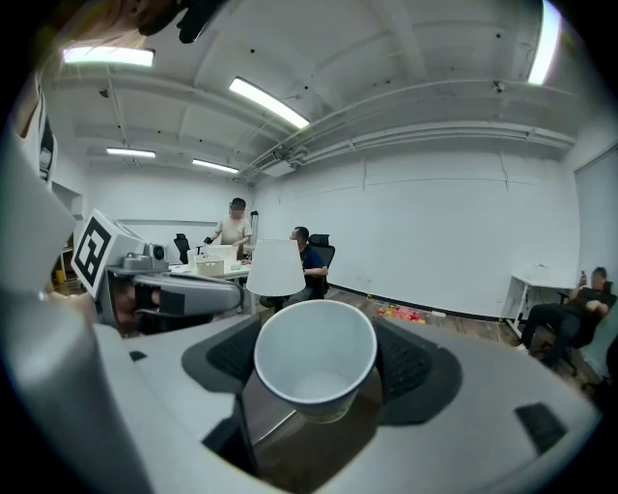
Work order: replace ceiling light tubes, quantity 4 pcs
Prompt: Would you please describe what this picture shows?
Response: A gripper's jaws are around a pale cup in a white-walled room with ceiling lights, where a few people are near desks and chairs.

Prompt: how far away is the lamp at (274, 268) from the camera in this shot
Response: 0.44 m

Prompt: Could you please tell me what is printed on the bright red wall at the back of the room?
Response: The wall is actually white.

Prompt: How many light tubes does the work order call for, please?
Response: 4 pcs

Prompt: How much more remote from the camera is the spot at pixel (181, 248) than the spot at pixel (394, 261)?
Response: 0.68 m

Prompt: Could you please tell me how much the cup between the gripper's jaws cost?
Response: The photo can't show its price.

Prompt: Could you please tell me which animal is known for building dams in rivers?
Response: The beaver.

